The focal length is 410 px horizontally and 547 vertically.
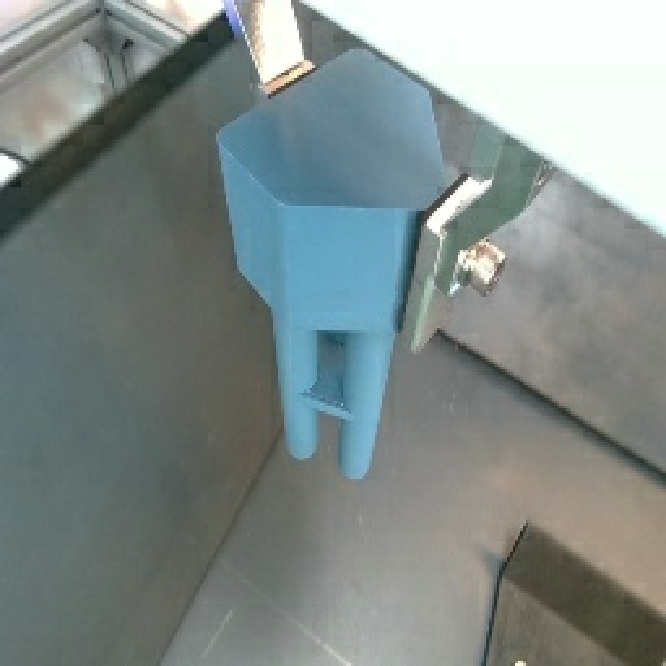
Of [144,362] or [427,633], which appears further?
[427,633]

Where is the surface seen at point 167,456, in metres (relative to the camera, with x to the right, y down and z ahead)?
(-0.110, 0.063, 0.283)

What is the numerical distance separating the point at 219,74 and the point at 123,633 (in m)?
0.310

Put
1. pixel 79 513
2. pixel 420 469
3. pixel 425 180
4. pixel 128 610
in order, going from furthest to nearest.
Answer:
pixel 420 469, pixel 128 610, pixel 79 513, pixel 425 180

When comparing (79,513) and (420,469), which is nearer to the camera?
(79,513)

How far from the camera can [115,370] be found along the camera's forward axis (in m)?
0.259

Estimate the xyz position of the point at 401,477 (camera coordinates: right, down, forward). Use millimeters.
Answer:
(68, 95, 363)

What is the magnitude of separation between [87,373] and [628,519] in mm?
455

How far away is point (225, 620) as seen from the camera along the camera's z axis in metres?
0.298

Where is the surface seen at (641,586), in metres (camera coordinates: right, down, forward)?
(0.271, 0.161, 0.347)

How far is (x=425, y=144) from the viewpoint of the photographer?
14.2 cm

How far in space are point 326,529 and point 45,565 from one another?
0.193 meters

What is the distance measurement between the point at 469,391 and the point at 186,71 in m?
0.333

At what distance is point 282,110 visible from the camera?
14.3cm

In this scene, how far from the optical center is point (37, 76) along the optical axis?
1.952 feet

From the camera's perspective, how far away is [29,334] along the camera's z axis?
225 millimetres

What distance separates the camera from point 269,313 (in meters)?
0.353

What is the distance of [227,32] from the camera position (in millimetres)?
338

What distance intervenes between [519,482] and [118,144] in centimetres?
38.6

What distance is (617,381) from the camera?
389 mm

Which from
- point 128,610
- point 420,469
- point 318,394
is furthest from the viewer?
point 420,469

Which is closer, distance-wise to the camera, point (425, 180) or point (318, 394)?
point (425, 180)
